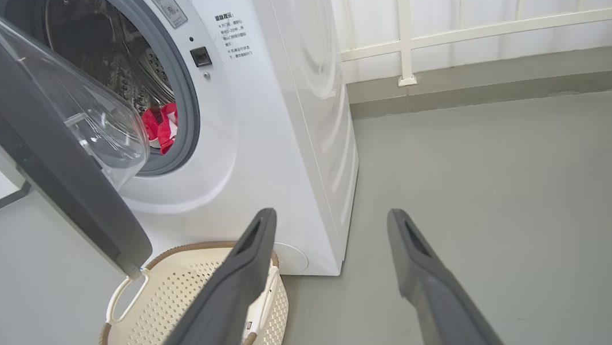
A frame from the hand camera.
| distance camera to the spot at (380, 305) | 46.6 centimeters |
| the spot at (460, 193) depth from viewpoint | 59.9 centimeters |
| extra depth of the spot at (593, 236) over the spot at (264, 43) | 14.3 centimeters |
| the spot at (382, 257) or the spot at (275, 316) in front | The spot at (275, 316) |
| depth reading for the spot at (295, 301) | 52.2 centimeters |
